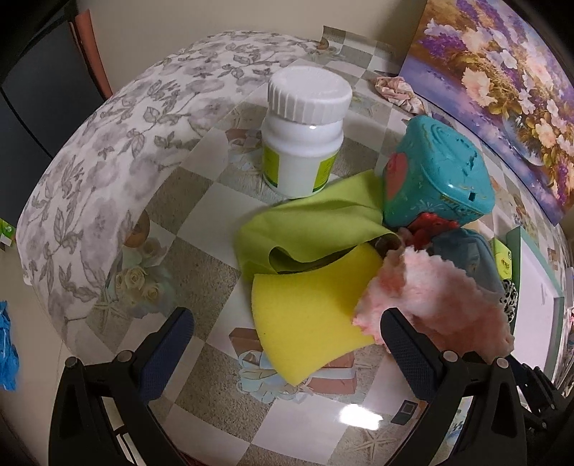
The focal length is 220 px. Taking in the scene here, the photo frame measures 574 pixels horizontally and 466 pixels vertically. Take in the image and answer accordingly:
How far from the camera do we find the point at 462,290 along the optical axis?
106 millimetres

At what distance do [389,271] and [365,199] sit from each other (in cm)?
8.9

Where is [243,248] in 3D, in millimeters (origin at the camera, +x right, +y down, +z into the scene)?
(-30, 1, 153)

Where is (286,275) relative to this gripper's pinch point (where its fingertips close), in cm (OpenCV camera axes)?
(0.1, -1.7, 0.6)

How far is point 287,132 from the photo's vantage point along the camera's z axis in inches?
4.73

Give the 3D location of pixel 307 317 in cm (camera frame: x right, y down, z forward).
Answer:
(1.3, 4.2, 12.6)

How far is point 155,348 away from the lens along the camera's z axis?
0.222ft

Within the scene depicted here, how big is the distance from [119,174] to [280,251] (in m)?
0.213

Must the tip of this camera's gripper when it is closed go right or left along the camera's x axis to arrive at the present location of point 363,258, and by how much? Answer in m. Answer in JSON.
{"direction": "right", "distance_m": 0.052}

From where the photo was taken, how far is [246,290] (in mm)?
162

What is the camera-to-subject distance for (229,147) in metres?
0.206

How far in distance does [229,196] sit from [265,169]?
0.042m

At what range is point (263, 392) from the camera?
0.450ft

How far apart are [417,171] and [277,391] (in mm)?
186

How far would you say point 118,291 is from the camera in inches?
5.96

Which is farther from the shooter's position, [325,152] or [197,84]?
[197,84]

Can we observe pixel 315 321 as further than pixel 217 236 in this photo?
No

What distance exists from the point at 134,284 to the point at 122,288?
0.015 meters

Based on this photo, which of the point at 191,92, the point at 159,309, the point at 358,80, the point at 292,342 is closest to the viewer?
the point at 292,342

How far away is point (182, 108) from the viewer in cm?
22.9

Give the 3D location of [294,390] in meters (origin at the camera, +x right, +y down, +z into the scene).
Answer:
(0.006, 0.108, 0.138)

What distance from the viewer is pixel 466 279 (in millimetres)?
105

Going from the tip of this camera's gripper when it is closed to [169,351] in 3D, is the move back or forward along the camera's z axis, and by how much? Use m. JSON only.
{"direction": "back", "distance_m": 0.055}

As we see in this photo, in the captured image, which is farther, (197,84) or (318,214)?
(197,84)

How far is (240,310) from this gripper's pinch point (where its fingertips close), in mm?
44

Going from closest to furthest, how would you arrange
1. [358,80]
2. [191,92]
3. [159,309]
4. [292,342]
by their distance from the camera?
[292,342] → [159,309] → [191,92] → [358,80]

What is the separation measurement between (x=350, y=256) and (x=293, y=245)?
0.040 meters
